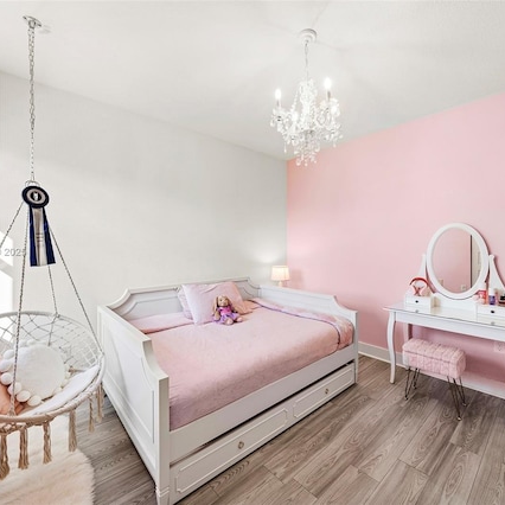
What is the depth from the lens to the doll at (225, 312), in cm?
287.5
